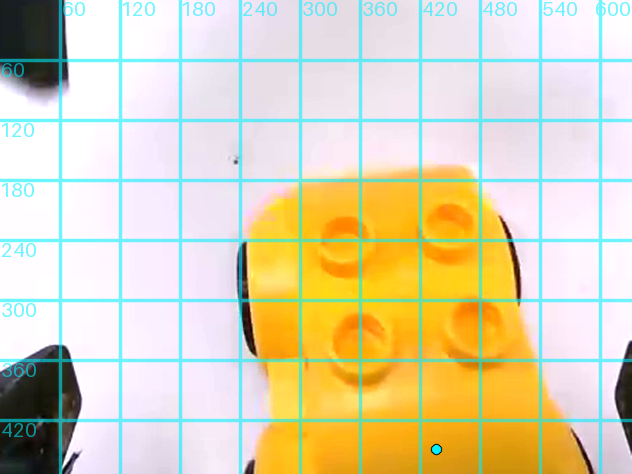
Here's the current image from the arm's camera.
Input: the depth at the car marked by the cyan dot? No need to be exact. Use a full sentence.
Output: The range from the camera to the car marked by the cyan dot is 7 centimetres.
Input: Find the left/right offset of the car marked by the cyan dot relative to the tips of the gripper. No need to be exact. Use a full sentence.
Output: The TCP must translate sideways to align with the car marked by the cyan dot, by 1 centimetre right.
